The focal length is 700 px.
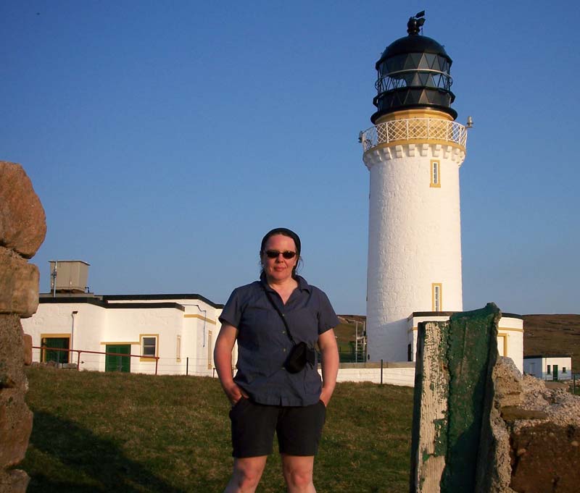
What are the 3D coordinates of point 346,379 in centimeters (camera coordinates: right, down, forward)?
(188, 446, 2325)

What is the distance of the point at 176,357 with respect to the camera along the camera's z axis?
24984mm

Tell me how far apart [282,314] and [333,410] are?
35.7 feet

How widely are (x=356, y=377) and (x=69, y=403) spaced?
12.8 m

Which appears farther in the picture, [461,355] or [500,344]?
[500,344]

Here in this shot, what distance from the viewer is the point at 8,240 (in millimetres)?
4230

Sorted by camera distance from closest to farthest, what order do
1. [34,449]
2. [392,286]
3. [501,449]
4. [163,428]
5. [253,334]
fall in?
[501,449] < [253,334] < [34,449] < [163,428] < [392,286]

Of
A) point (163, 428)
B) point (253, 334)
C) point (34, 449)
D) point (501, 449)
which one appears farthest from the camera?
point (163, 428)

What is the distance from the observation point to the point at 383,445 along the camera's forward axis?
10.5 metres

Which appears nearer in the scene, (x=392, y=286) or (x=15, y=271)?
(x=15, y=271)

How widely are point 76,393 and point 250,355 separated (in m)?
10.3

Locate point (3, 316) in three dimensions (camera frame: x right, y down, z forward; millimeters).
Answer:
(-1713, 421, 4168)

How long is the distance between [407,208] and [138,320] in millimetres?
10942

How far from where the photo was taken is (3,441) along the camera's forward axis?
4082mm

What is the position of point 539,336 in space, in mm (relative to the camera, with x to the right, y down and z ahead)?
(22045, 8022, 61594)

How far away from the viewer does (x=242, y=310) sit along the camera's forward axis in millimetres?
4277

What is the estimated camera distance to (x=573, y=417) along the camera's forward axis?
11.9 ft

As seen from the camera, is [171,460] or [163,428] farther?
[163,428]

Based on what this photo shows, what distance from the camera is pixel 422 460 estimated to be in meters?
3.75

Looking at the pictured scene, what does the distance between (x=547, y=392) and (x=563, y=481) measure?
70cm

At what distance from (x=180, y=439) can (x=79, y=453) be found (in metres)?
1.66

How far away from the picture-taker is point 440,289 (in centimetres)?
2627

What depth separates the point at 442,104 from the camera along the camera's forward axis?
2775 centimetres
